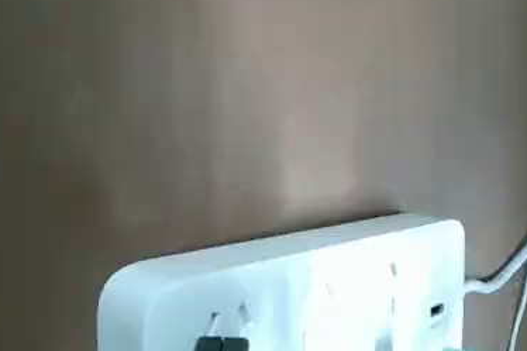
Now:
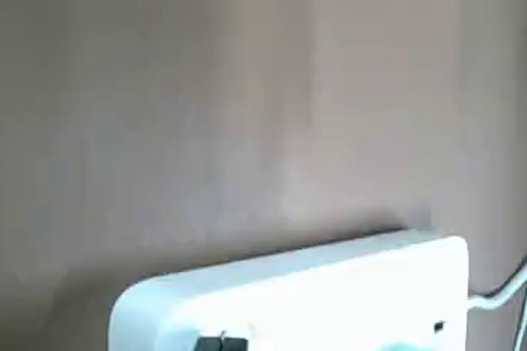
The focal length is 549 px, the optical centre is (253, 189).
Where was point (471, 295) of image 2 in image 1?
[467, 279]
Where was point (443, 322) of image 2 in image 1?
[440, 305]
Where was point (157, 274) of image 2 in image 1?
[148, 256]
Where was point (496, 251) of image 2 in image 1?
[493, 234]
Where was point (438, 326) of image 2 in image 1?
[435, 309]
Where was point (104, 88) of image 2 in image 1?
[91, 70]
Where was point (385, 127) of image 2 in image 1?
[379, 109]
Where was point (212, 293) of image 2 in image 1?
[203, 278]
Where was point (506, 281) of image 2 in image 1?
[504, 263]
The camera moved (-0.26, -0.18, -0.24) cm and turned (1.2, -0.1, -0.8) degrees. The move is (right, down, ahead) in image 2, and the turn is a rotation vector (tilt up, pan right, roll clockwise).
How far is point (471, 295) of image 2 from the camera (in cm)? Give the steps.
Same point in image 1: (467, 279)
Lens distortion: small
Corrected for the turn = (467, 279) rotated by (-1.2, 0.1, 0.8) degrees = (468, 294)
Disparity in x = 468 − 471 = -3 px, too small to triangulate
Depth by eye ≈ 34.3 cm
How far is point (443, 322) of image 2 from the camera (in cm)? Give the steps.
Same point in image 1: (440, 305)
Lens distortion: small
Corrected for the turn = (440, 305) rotated by (-1.2, 0.1, 0.8) degrees = (440, 320)
Disparity in x = 440 − 443 = -3 px, too small to triangulate
Depth by eye ≈ 25.9 cm
